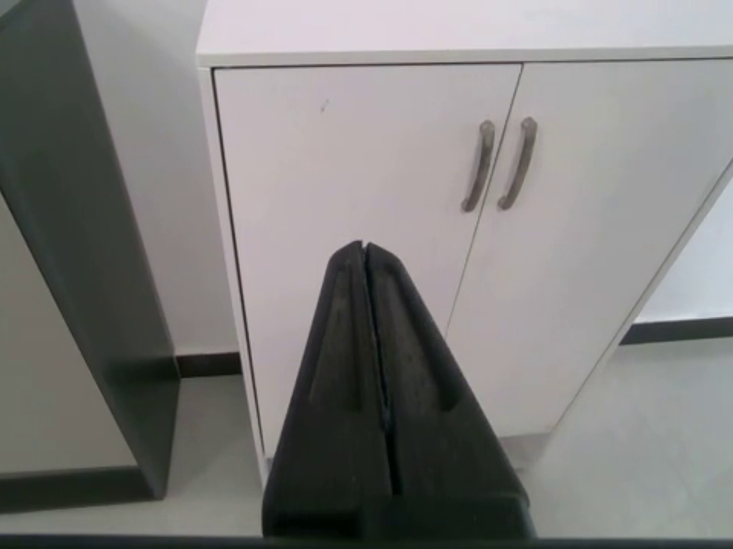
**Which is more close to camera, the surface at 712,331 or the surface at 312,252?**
the surface at 312,252

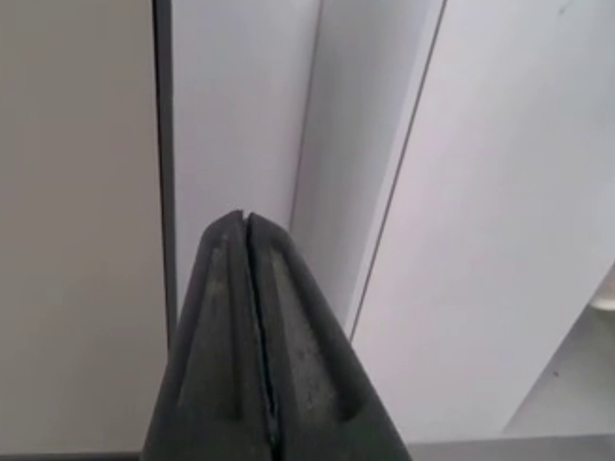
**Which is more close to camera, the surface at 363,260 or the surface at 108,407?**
the surface at 363,260

